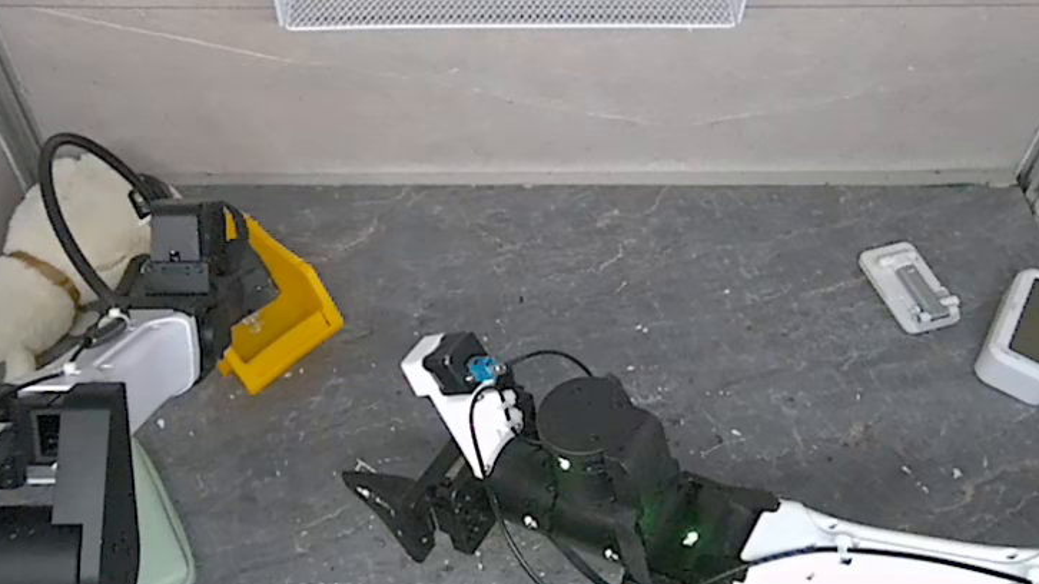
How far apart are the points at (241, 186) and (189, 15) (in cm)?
22.1
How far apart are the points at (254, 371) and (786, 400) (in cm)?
53.0
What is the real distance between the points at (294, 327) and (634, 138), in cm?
45.3
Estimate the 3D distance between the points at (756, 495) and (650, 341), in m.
0.48
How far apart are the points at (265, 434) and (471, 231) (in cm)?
33.0
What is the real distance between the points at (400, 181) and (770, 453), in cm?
53.4
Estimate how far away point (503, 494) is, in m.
0.68
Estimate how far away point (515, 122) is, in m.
1.21
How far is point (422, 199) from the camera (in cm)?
122.1
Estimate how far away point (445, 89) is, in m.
1.18
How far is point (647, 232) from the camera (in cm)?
119.1
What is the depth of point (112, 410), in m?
0.55
